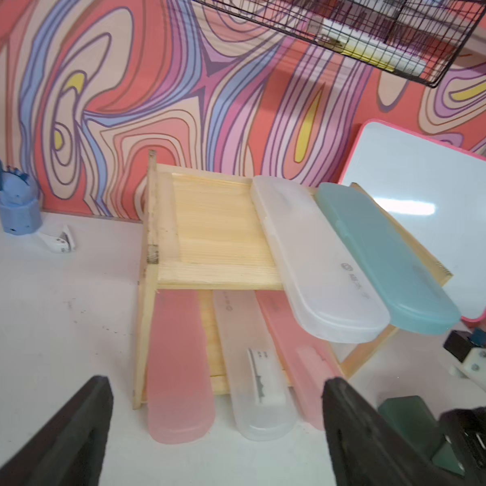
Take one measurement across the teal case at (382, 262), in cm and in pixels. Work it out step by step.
Actual span ≈ 20.5 cm
Edges: (320, 184), (438, 333)
Span in pixels = √((438 - 320)² + (333 - 184)²) = 190 px
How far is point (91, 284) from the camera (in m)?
0.443
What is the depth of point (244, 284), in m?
0.222
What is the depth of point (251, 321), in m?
0.416
